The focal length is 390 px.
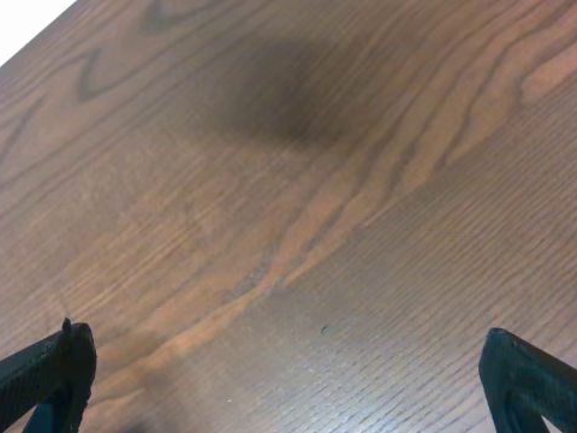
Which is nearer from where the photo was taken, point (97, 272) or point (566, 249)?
point (566, 249)

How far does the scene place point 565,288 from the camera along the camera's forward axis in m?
0.26

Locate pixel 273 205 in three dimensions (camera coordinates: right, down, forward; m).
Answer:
(-0.012, -0.009, 0.310)

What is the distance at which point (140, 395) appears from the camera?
1.023ft

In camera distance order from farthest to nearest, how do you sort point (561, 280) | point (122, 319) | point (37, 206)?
point (37, 206) → point (122, 319) → point (561, 280)

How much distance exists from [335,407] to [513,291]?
147mm

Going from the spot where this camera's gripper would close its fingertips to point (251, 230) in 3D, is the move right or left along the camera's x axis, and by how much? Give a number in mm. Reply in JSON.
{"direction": "left", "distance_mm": 29}

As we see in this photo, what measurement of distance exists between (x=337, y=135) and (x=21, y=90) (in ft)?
1.05

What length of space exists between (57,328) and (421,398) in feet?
0.99

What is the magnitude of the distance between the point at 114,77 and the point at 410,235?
29.9 cm

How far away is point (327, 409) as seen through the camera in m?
0.28

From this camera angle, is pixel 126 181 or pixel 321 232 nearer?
pixel 321 232

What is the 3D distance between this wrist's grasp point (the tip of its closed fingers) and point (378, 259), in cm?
20.3

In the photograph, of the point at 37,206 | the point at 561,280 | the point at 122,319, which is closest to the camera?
the point at 561,280

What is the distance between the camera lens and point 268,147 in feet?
1.04

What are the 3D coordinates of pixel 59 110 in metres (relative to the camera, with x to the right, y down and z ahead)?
(-0.219, -0.102, 0.370)

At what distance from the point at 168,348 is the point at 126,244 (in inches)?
3.72

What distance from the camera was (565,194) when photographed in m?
0.27

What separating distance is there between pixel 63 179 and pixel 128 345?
0.16 m

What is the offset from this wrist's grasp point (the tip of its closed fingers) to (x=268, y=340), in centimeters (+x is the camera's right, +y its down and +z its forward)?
(-1.5, 6.0, 20.1)

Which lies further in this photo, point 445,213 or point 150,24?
point 150,24

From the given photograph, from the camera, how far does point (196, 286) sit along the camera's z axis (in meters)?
0.32

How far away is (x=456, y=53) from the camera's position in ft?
0.97

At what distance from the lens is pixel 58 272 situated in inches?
13.58

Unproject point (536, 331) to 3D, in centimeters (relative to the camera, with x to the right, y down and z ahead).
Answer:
(16.5, 7.6, 25.8)

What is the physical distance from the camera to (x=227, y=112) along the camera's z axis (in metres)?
0.33

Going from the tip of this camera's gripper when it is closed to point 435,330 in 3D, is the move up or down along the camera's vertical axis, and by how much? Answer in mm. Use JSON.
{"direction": "down", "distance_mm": 45}
